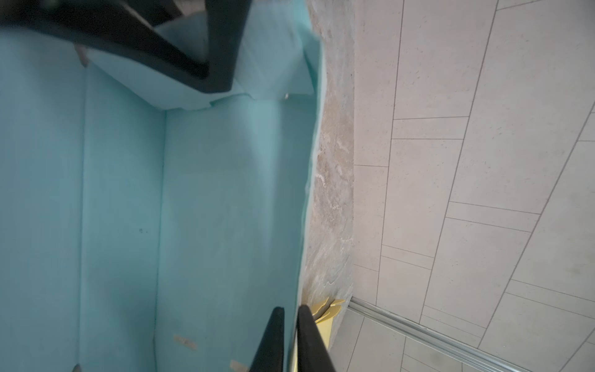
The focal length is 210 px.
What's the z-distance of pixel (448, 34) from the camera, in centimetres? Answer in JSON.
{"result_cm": 34.2}
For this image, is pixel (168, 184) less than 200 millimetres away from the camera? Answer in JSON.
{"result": true}
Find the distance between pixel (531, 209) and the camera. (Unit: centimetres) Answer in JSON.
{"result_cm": 38.0}
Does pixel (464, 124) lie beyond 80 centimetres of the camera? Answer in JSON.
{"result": false}
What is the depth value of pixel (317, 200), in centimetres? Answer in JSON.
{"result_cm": 34.9}
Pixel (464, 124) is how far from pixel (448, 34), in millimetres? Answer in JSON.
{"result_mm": 143}
